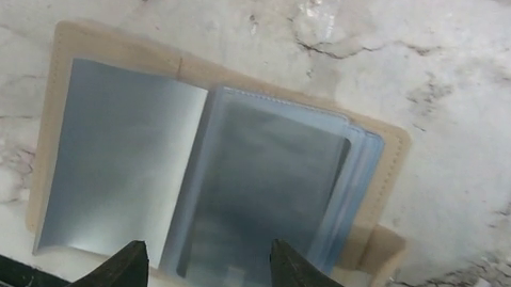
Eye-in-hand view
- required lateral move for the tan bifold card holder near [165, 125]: Left.
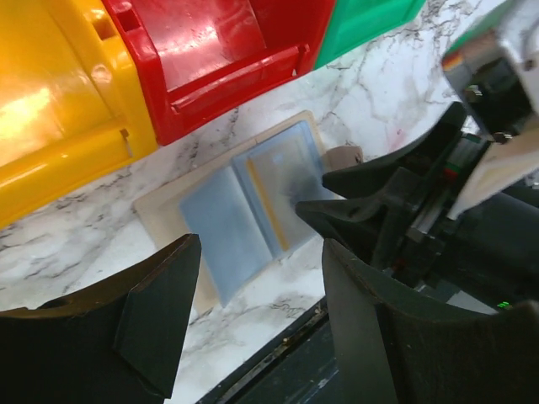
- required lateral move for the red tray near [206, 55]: Left.
